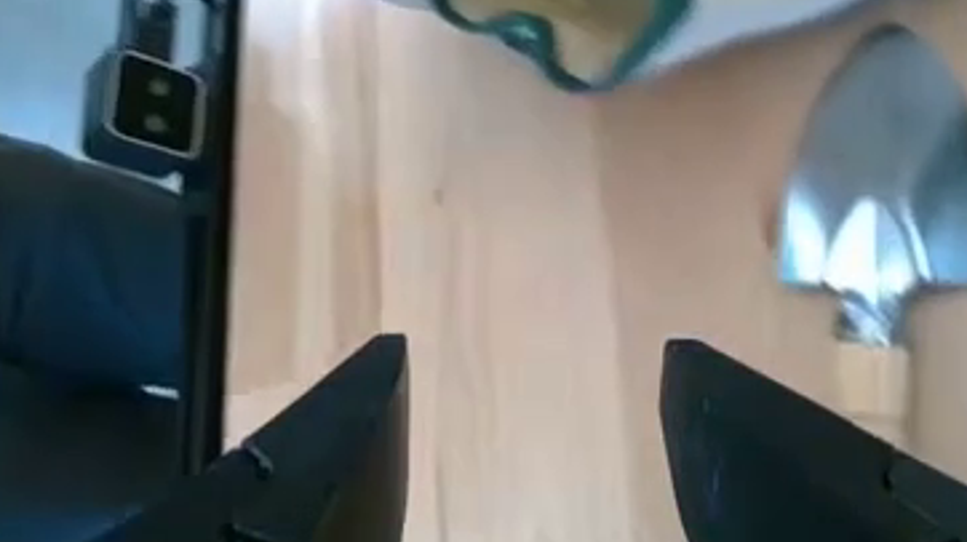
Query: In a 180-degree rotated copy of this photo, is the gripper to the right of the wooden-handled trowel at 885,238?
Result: yes
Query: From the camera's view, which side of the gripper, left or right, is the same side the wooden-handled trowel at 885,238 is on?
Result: right
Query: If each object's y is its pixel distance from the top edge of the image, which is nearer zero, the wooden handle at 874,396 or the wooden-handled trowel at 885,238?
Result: the wooden-handled trowel
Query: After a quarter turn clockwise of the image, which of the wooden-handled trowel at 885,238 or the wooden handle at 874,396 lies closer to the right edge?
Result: the wooden-handled trowel
